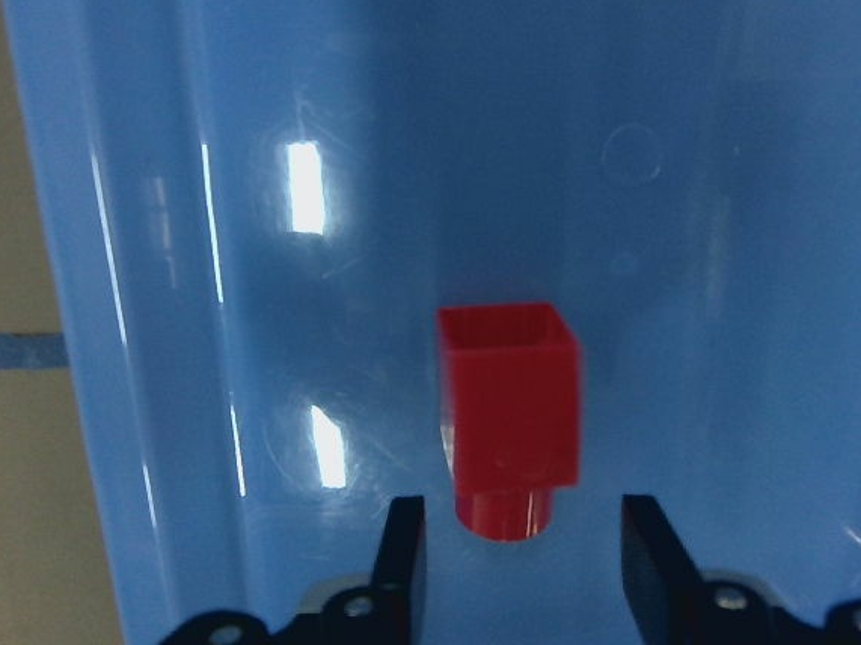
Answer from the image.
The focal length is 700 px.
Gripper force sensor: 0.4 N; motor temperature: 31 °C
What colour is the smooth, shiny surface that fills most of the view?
It is blue.

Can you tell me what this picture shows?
A red block-like object with a square body and a rounded end sits on a shiny blue plastic surface, with the two dark fingers of a gripper at the bottom of the view.

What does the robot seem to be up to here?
It seems to be reaching to pick up the red object.

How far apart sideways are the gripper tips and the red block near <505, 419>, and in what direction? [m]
left: 0.004 m

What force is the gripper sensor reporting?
0.4 N

